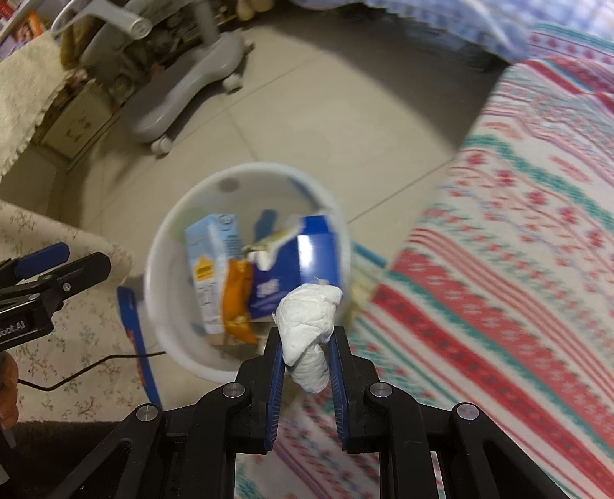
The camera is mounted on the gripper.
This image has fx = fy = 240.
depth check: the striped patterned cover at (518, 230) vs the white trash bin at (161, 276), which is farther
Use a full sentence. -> Between the striped patterned cover at (518, 230) and the white trash bin at (161, 276), the greater distance from the camera belongs to the white trash bin.
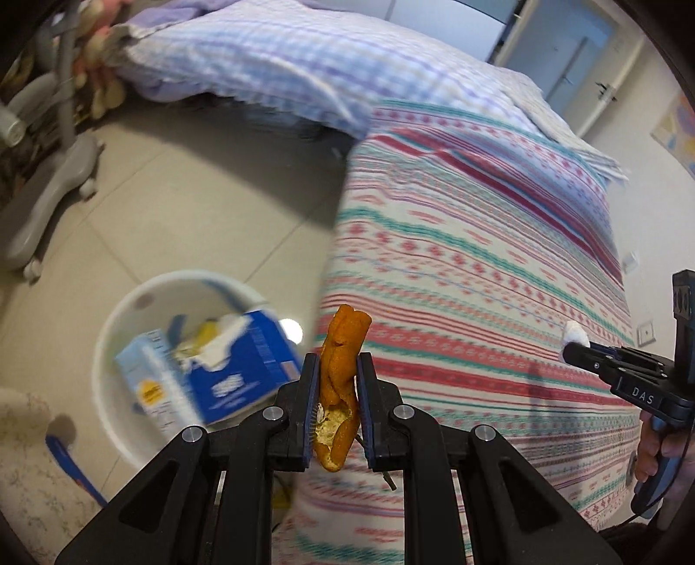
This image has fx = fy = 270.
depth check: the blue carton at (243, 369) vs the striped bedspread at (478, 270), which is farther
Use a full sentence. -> Between the blue carton at (243, 369) and the striped bedspread at (478, 270), the greater distance from the camera belongs to the striped bedspread.
